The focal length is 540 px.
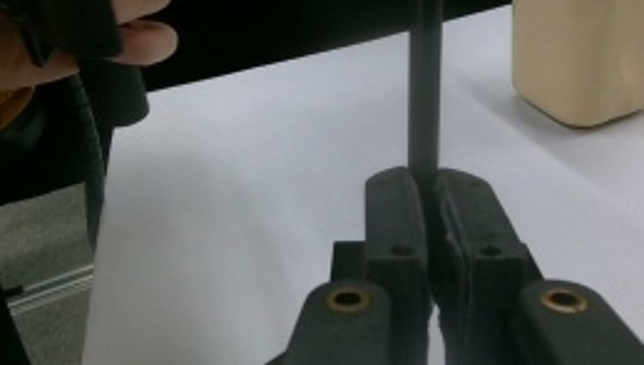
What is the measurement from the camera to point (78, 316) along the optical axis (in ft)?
4.340

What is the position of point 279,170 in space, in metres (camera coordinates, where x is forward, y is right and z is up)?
(0.369, -0.027, 0.008)

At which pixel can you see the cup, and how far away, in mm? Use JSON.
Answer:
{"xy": [600, 21], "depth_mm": 290}

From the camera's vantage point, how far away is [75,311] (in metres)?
1.336

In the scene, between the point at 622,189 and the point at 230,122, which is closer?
the point at 622,189

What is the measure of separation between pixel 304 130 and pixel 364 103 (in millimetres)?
54

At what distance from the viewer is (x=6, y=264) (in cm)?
153.8

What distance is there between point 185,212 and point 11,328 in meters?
0.246

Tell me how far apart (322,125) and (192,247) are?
0.140 meters

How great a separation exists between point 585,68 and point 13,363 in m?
0.504

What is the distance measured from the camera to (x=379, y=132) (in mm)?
382

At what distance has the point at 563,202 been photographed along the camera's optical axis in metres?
0.286

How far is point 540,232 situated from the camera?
0.272 meters

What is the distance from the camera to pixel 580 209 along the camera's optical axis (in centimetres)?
27.9

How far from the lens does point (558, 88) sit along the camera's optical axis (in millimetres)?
329

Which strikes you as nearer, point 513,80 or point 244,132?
point 513,80

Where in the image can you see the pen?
(423, 33)

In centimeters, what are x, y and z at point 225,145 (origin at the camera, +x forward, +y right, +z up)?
(41.3, -7.1, 2.8)

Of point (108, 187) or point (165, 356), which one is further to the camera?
point (108, 187)
